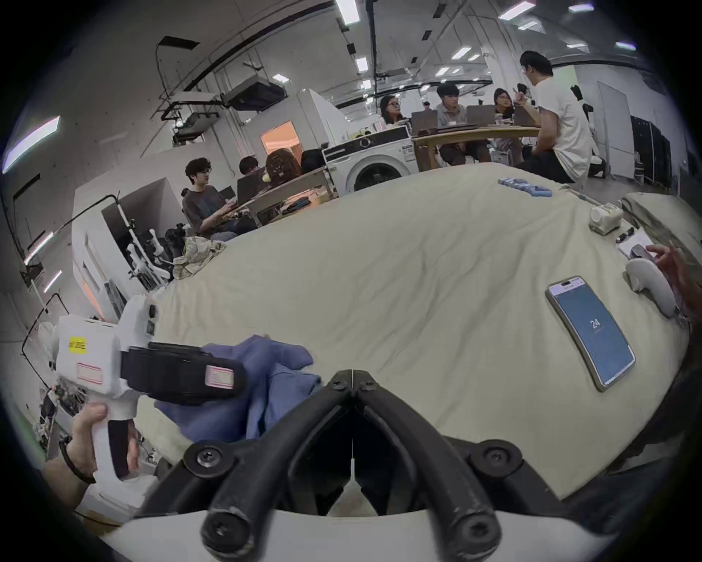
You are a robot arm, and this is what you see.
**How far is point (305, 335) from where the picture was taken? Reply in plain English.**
Looking through the camera, point (305, 335) is about 0.288 metres away.

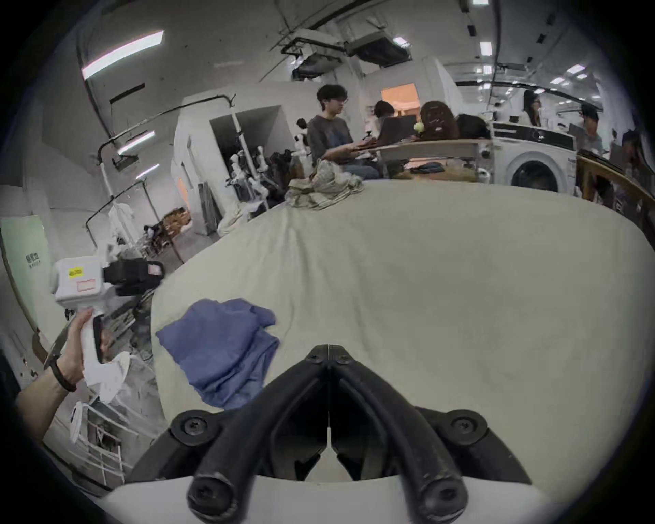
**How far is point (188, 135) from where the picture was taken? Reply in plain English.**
Looking through the camera, point (188, 135) is about 2.813 metres away.

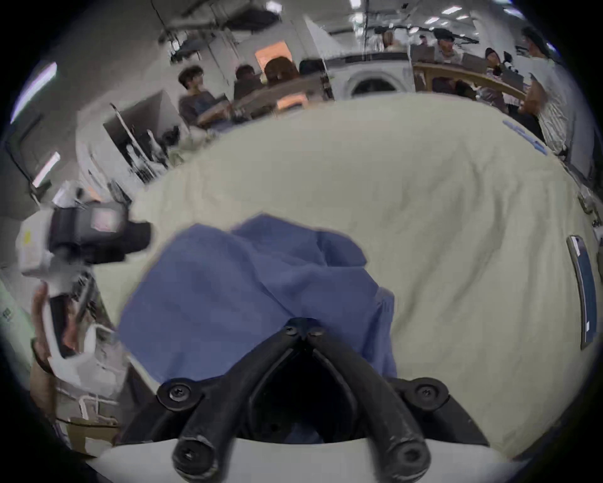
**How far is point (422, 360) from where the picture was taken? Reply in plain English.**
Looking through the camera, point (422, 360) is about 0.083 metres away.

